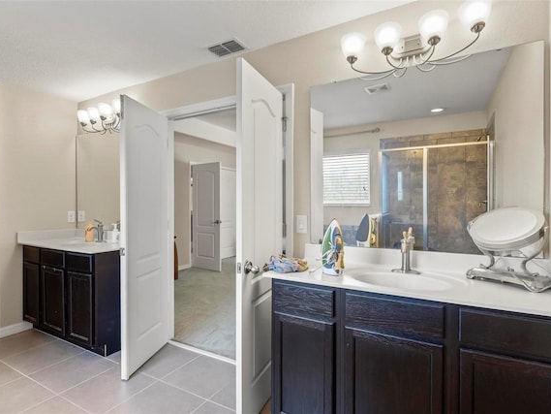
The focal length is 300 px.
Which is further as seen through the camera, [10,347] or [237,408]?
[10,347]

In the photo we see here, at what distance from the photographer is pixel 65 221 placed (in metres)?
3.47

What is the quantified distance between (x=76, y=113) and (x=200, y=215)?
2903mm

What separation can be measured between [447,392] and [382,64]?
1.77 meters

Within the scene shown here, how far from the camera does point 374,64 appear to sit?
1.93 meters

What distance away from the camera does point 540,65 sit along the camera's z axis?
1.55 meters

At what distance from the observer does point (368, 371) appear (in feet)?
4.78

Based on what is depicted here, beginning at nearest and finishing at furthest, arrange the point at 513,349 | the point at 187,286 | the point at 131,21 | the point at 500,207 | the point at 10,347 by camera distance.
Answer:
1. the point at 513,349
2. the point at 500,207
3. the point at 131,21
4. the point at 10,347
5. the point at 187,286

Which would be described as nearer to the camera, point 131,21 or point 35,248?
point 131,21

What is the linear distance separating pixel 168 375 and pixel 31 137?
2820 mm

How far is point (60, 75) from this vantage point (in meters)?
2.79

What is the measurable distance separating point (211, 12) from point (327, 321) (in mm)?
1954

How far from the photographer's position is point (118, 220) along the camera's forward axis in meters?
3.16

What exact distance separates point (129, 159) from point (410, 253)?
1996mm

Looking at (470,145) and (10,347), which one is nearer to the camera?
(470,145)

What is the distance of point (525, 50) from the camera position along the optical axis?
5.22ft

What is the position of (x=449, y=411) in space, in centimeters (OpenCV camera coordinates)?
(73, 86, 130)

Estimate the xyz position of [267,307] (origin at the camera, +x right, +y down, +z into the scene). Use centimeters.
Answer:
(-5, 67, 202)

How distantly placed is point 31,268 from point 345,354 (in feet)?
10.4

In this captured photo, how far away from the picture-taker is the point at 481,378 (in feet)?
4.10

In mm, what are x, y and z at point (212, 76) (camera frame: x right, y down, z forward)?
(-539, -1115, 2583)

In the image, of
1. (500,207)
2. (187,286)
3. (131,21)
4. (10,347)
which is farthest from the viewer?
(187,286)

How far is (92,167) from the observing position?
11.2 ft
